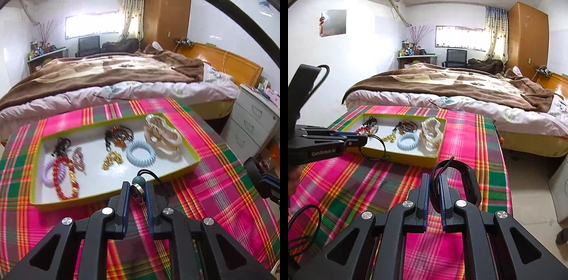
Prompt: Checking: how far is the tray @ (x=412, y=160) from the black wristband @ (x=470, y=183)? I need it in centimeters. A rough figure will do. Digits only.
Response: 14

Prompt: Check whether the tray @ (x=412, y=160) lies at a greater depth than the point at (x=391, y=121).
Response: no

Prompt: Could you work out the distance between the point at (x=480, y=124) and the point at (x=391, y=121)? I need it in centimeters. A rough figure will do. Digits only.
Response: 28

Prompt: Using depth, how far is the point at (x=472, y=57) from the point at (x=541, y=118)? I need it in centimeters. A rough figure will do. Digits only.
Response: 234

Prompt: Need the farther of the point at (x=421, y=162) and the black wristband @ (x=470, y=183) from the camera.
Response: point at (x=421, y=162)

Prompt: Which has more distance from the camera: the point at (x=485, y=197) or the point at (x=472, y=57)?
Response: point at (x=472, y=57)

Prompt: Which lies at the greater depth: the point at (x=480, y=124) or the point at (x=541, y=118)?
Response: point at (x=541, y=118)

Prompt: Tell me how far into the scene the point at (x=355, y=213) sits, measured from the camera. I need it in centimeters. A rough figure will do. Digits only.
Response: 17

